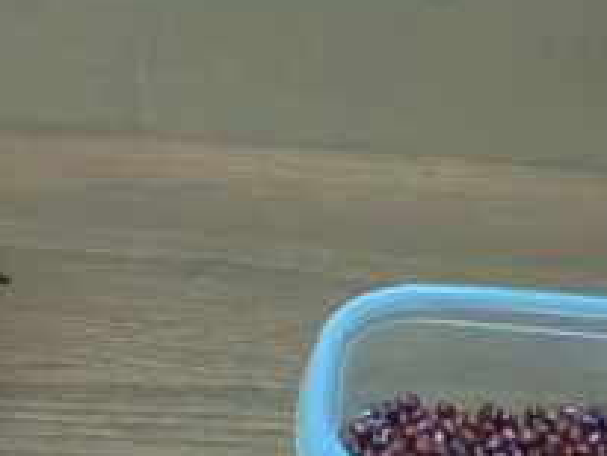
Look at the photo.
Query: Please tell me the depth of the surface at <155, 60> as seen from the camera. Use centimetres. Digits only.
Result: 62.0
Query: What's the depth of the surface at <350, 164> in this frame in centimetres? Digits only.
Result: 61.8
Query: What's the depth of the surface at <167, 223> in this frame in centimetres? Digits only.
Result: 53.7
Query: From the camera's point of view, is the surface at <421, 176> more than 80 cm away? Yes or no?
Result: no
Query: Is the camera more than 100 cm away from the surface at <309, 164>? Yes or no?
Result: no
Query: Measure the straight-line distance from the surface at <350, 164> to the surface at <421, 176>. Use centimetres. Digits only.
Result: 4.6
